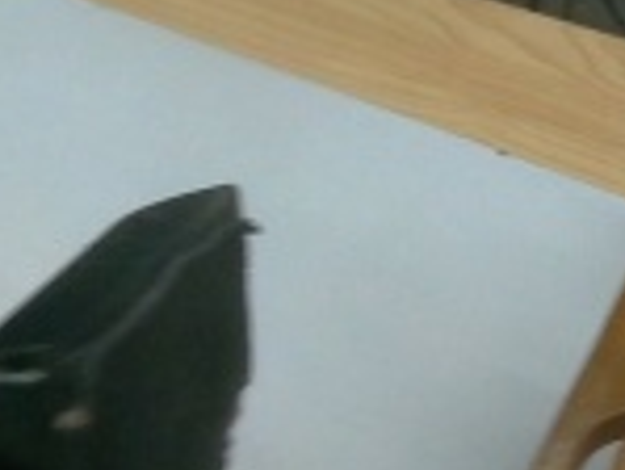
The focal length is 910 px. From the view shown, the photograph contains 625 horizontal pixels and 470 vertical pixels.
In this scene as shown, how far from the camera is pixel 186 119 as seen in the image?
0.35 metres

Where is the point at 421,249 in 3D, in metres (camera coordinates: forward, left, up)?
(0.281, -0.034, -0.004)

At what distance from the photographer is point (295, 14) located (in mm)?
410

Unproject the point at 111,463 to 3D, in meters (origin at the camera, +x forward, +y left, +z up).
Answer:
(0.071, 0.014, -0.016)

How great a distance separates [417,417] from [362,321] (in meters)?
0.04

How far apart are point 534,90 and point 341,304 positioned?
13.1 centimetres

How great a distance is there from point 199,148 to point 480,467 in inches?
6.26

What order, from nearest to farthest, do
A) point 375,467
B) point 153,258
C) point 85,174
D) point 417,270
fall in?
point 153,258 → point 375,467 → point 417,270 → point 85,174

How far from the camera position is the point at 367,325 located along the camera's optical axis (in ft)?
0.88

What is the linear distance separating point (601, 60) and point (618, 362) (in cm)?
23.2

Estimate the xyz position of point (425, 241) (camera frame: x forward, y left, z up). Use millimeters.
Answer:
(283, -36, -2)

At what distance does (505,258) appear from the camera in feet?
0.89

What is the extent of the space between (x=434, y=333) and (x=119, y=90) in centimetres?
17.1

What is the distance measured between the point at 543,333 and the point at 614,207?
5.2 cm

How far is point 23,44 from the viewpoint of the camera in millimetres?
398

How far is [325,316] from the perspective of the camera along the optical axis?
273mm

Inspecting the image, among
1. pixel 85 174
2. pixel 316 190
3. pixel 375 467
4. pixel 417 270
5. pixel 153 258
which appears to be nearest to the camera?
pixel 153 258

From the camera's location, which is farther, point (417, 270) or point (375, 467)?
point (417, 270)

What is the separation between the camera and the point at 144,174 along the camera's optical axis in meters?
0.33

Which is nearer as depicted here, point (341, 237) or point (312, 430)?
point (312, 430)

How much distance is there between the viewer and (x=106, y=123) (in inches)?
13.92

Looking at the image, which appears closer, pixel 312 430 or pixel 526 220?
pixel 312 430

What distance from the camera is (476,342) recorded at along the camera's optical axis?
0.26 m
